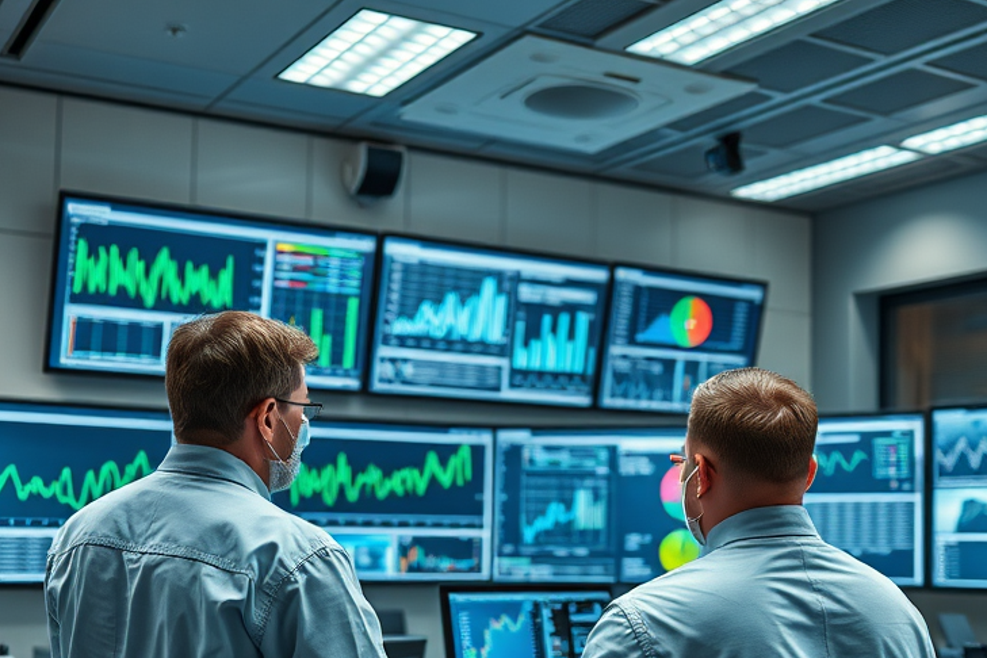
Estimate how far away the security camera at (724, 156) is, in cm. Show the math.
Edges: (730, 132), (729, 175)
Actual size ~ 13.7 cm
Apparent size = sqrt((730 - 729)**2 + (175 - 132)**2) = 43 px
Focal length ~ 1260 px
Distance from the camera = focal length * actual size / apparent size = 1260 * 13.7 / 43 = 401.4 cm
